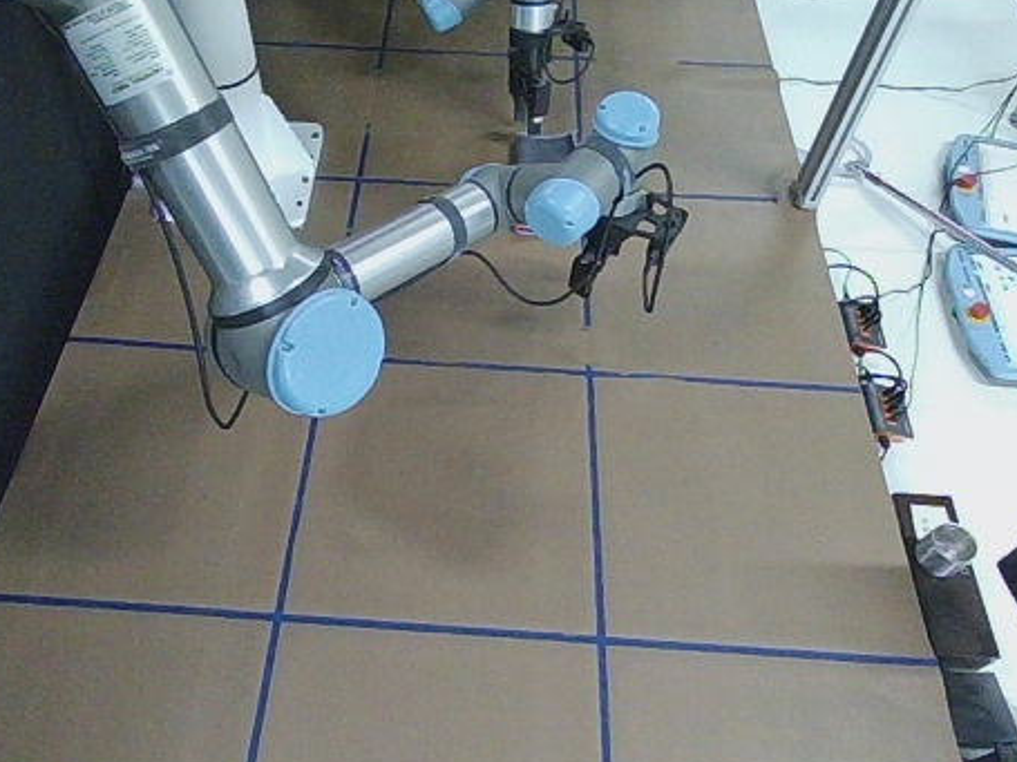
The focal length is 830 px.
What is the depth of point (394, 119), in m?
1.584
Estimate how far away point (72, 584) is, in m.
1.046
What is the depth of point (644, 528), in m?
1.092
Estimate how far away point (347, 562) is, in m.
1.062
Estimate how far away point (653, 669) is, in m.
0.984
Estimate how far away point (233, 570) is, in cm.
105.8
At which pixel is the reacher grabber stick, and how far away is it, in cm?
(857, 159), 165.5 cm
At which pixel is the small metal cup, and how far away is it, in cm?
(948, 550), 108.4 cm
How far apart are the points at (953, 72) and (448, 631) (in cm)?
173.8
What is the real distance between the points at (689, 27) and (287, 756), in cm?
161.9
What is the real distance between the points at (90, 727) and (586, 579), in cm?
61.6
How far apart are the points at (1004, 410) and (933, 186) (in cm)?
52.9
